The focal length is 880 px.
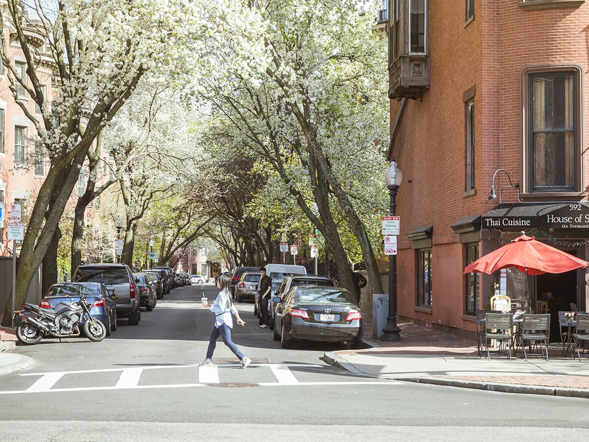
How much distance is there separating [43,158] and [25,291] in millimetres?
15404

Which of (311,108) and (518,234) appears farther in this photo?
(311,108)

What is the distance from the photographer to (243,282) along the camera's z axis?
1741 inches

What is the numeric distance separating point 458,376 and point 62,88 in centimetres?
1604

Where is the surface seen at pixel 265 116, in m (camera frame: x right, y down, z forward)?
(-0.98, -3.54, 29.80)

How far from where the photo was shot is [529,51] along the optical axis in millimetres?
18973

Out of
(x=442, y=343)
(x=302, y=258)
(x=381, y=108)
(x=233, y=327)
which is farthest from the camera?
(x=302, y=258)

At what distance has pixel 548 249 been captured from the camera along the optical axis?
16700mm

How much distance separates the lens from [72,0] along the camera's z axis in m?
24.1

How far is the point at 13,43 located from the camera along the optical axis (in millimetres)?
42254

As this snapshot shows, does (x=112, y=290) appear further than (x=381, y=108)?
No

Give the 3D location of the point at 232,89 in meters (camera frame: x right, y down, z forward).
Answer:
(-1.96, -4.16, 28.05)

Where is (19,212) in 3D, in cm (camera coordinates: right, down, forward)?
(-663, -21, 2163)

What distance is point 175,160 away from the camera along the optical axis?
4272 centimetres

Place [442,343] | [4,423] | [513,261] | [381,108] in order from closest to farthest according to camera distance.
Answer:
1. [4,423]
2. [513,261]
3. [442,343]
4. [381,108]

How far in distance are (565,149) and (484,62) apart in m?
2.63

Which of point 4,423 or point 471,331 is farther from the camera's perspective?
point 471,331

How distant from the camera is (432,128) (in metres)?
24.3

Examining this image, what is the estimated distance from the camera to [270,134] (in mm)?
30469

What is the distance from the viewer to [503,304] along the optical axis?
1807 centimetres

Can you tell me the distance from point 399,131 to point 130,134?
1425 cm

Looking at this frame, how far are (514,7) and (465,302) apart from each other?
695 cm

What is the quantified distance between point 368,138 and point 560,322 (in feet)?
51.5
